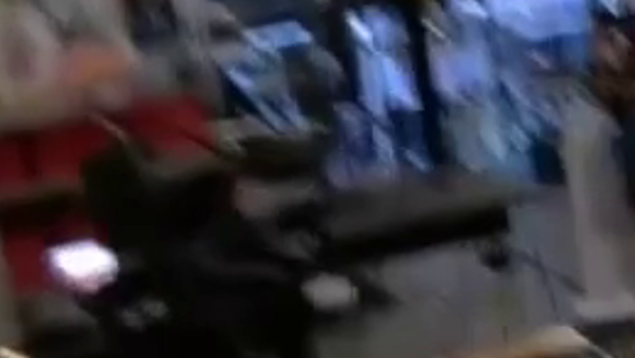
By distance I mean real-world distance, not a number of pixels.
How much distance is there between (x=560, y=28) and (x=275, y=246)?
4356mm

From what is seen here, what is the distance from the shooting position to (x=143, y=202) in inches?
22.92

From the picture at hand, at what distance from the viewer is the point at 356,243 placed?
103.8 cm

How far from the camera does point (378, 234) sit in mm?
1040

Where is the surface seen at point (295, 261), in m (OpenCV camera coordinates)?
(-0.014, 0.056, 0.532)

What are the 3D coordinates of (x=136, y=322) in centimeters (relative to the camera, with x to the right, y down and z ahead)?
(-11.2, 9.1, 50.2)

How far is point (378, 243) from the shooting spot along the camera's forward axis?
1.041 m

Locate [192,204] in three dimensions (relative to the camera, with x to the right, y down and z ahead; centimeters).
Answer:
(-8.5, 1.9, 55.8)

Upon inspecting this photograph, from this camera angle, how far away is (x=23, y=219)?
2.497 meters

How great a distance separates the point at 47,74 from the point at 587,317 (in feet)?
7.815

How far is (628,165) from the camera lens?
14.741 feet

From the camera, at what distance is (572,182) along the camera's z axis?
3533 millimetres

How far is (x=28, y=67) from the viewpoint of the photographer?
2478 mm

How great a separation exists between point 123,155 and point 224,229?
0.313 ft

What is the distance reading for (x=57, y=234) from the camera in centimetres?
250.5
